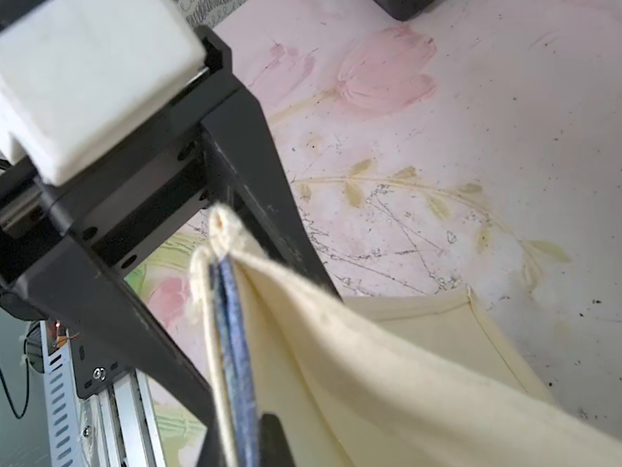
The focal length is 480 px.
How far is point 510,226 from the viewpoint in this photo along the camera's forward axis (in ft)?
1.359

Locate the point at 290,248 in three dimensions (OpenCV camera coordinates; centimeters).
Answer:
(-0.8, 0.4, 14.9)

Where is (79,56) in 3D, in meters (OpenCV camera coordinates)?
(-0.037, -0.026, 0.069)

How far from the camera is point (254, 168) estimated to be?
147 millimetres

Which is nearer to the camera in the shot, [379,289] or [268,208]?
[268,208]

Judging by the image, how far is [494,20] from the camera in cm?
48.9

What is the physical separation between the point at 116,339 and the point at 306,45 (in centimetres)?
50.7

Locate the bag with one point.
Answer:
[409, 384]

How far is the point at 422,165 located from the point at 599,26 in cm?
18.9

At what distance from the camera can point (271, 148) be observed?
149 mm

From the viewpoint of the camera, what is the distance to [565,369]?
0.370m

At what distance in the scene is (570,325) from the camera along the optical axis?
0.379m

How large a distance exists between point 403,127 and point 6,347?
20.99 inches

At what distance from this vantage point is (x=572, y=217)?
15.84 inches

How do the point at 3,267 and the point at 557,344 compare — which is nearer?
the point at 3,267

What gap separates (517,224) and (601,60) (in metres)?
0.157

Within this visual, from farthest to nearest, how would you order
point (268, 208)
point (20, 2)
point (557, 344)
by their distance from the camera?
point (557, 344) > point (268, 208) > point (20, 2)

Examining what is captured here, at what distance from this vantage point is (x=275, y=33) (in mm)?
600
